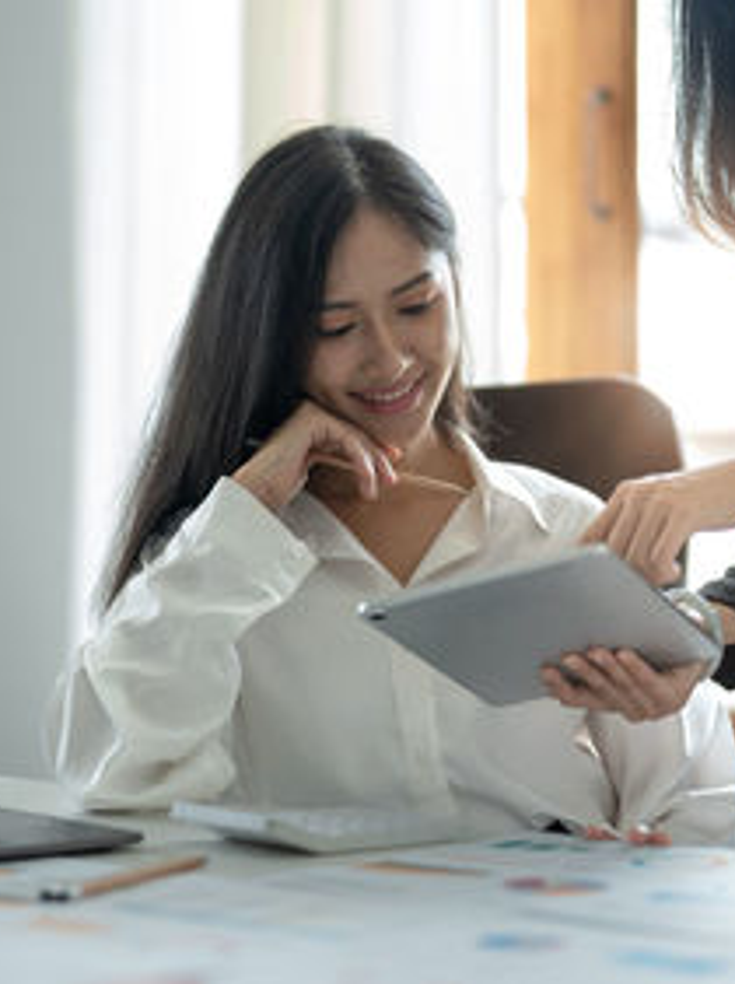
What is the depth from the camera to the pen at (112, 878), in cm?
103.6
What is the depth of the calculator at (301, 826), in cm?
118.9
